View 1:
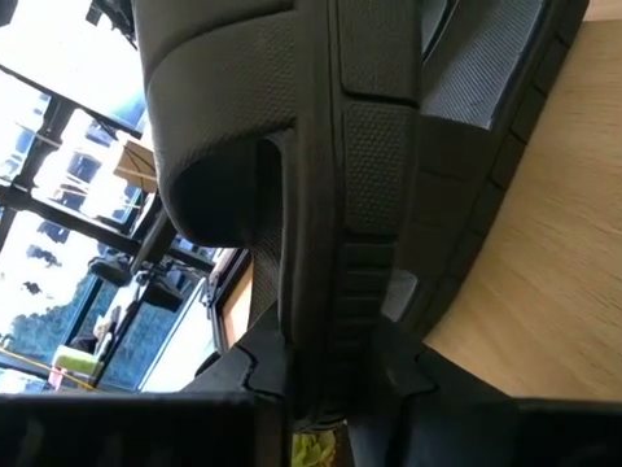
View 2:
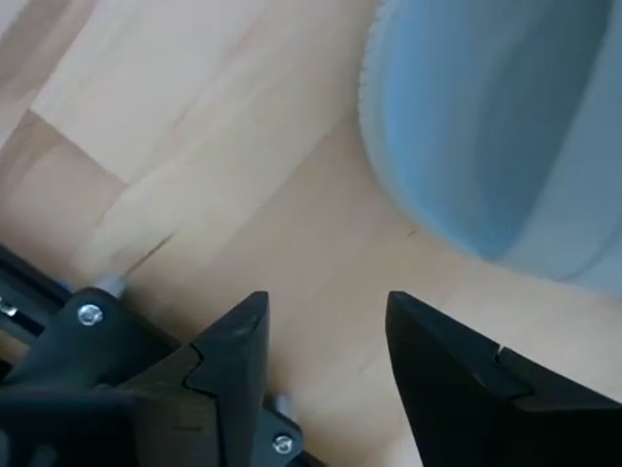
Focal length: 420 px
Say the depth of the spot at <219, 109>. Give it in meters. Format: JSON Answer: {"value_m": 0.167}
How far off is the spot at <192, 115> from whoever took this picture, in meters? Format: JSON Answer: {"value_m": 0.166}
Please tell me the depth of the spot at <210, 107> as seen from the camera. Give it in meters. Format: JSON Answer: {"value_m": 0.166}
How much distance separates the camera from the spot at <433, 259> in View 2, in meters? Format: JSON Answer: {"value_m": 0.201}
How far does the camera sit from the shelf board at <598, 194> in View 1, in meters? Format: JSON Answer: {"value_m": 0.170}
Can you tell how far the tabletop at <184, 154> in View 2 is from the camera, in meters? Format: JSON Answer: {"value_m": 0.171}
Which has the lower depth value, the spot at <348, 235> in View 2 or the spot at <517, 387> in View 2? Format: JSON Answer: {"value": "spot at <517, 387> in View 2"}
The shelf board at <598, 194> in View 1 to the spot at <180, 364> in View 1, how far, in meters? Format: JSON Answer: {"value_m": 3.592}
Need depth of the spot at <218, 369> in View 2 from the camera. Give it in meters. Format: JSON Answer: {"value_m": 0.069}
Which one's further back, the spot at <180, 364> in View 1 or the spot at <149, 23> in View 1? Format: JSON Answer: {"value": "spot at <180, 364> in View 1"}
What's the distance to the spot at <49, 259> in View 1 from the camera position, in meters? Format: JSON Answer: {"value_m": 3.239}
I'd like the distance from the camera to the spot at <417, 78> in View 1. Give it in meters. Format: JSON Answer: {"value_m": 0.073}
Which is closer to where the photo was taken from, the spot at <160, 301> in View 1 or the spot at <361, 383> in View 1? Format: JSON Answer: {"value": "spot at <361, 383> in View 1"}
